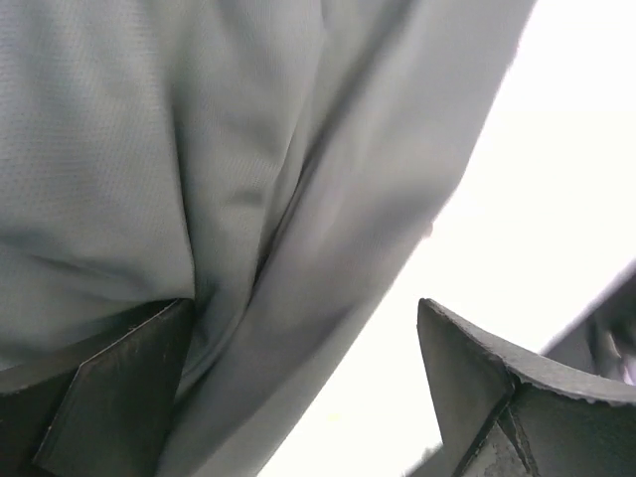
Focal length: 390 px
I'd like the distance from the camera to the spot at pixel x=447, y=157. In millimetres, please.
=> 182 mm
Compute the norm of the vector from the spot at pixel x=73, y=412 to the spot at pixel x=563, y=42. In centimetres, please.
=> 28.7 cm
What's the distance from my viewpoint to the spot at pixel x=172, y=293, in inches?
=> 5.2 in
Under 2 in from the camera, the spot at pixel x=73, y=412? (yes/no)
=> no
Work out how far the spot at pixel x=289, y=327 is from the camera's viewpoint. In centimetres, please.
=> 16.1 cm
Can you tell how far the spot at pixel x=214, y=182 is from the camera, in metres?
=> 0.124 m
